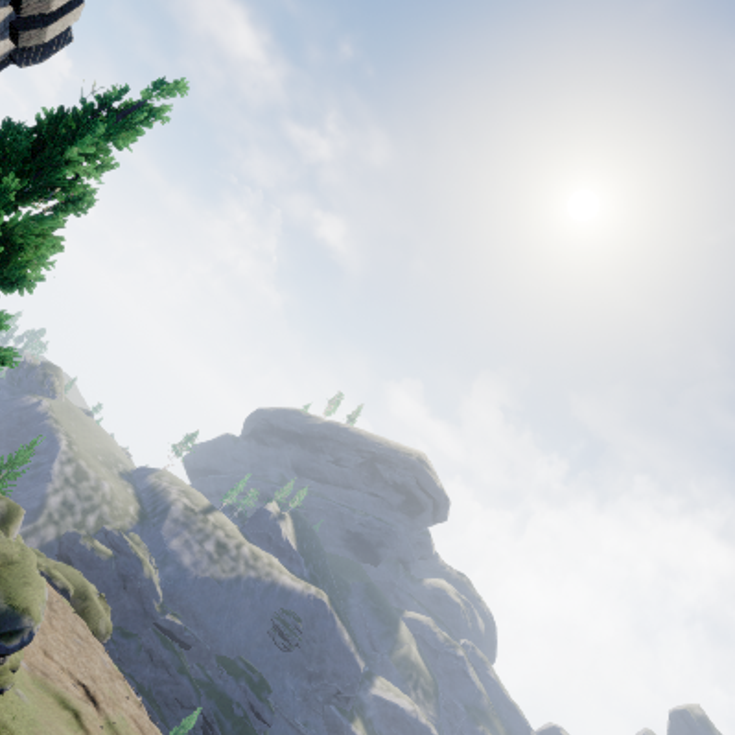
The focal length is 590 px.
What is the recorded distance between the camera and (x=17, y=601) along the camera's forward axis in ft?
122

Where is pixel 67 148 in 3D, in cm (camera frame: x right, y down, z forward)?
(-348, -261, 663)

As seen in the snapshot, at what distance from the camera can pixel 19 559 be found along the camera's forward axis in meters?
42.5

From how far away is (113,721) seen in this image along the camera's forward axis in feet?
179

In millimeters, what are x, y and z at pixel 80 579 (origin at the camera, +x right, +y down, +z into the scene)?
(-32323, 22783, 71296)

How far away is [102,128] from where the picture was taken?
22.4 ft

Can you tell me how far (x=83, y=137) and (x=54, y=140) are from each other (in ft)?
1.12

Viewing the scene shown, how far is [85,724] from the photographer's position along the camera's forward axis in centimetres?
4516

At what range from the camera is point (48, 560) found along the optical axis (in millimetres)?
70755

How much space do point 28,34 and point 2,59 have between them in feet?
9.15

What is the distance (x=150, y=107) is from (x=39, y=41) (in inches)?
417

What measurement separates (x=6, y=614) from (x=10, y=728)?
584cm

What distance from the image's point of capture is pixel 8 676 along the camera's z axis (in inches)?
1503

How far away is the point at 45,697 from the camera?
45.2 m

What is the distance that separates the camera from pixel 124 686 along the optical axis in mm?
61516

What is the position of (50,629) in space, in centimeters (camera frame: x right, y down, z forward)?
(-2875, 2286, 5821)
